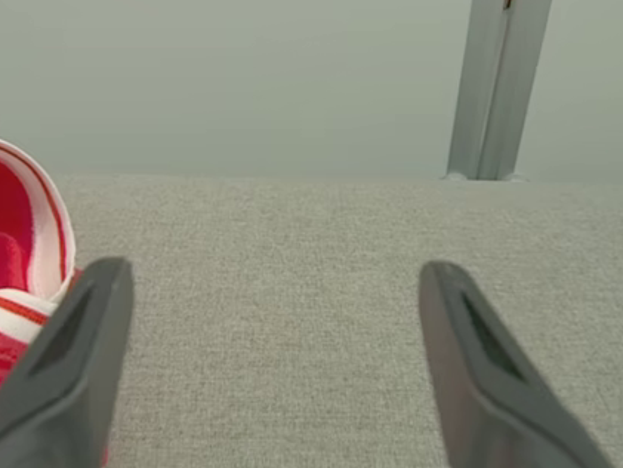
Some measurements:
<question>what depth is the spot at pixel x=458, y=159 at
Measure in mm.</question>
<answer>801</answer>
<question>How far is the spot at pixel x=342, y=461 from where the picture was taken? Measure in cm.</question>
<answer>25.7</answer>
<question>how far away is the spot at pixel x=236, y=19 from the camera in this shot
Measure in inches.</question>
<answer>28.1</answer>
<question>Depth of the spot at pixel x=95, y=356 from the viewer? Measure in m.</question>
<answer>0.085</answer>
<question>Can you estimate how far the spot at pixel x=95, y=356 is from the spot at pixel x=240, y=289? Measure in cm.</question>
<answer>25.9</answer>
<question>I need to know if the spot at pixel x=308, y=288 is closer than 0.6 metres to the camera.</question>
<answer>Yes</answer>
